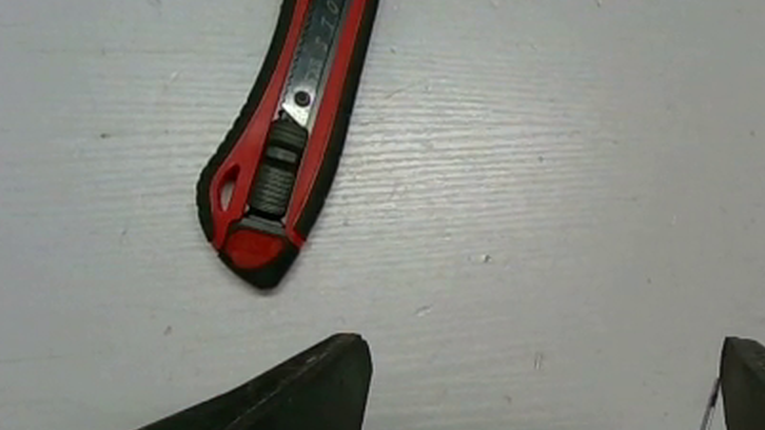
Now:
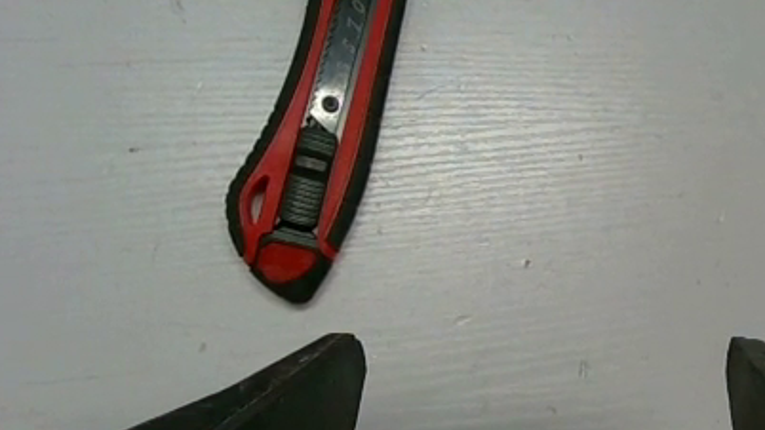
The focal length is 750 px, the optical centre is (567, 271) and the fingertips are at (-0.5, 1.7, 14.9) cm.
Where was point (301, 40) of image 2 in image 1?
[275, 37]
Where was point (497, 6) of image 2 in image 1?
[465, 13]
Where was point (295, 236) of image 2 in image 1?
[264, 224]
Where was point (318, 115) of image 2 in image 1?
[290, 109]
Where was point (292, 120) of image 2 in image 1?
[264, 113]
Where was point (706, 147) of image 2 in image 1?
[660, 154]
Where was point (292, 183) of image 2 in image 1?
[263, 173]
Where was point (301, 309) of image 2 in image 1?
[267, 295]
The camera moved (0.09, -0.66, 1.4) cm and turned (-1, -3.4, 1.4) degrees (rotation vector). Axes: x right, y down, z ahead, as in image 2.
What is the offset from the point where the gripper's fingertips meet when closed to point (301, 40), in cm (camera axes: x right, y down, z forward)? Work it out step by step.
Same point in image 1: (275, 37)
Lens distortion: small
Corrected for the turn = (275, 37) rotated by (1, 3.4, -1.4) degrees = (318, 34)
Parallax in x = 318 - 301 = 17 px
Pixels from centre = 318 - 567 = -249 px
Depth = (focal length * move right - pixels from centre * move ahead) / parallax = (750 * 0.09 - (-249) * 1.4) / 17 = (67.5 - (-348.6)) / 17 = 416.1 / 17 = 24.5 cm
Right of the camera = (x - centre x) * depth / focal length = (301 - 567) * 24.5 / 750 = -8.7 cm
Down from the camera = (y - centre y) * depth / focal length = (40 - 271) * 24.5 / 750 = -7.5 cm
From the fingertips = (right, down, depth) - fingertips = (-8.7, -7.5, 24.5) - (-0.5, 1.7, 14.9) = (-8.2, -9.2, 9.6) cm
Between the fingers? no
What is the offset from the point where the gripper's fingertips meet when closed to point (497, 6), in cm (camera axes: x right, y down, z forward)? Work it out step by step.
Same point in image 1: (465, 13)
Lens distortion: small
Corrected for the turn = (465, 13) rotated by (1, 3.4, -1.4) degrees = (503, 2)
Parallax in x = 503 - 497 = 6 px, too small to triangulate
Depth ~ 28.0 cm
Right of the camera = (x - centre x) * depth / focal length = (497 - 567) * 28.0 / 750 = -2.6 cm
Down from the camera = (y - centre y) * depth / focal length = (6 - 271) * 28.0 / 750 = -9.9 cm
From the fingertips = (right, down, depth) - fingertips = (-2.6, -9.9, 28.0) - (-0.5, 1.7, 14.9) = (-2.1, -11.6, 13.1) cm
Between the fingers? no
